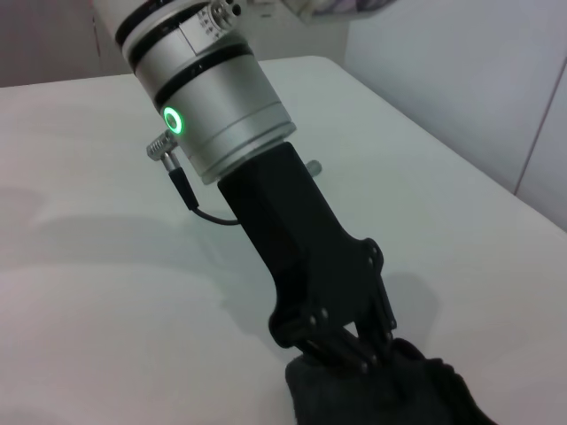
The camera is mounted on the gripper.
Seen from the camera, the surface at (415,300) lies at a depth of 42 centimetres.
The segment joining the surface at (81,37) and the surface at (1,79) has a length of 26 centimetres.
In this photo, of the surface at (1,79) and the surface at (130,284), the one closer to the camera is the surface at (130,284).
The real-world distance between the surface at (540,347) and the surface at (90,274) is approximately 34 centimetres.
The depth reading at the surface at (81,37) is 140 centimetres.
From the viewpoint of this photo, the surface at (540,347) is 39 centimetres away.
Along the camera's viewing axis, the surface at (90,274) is 42 centimetres out.
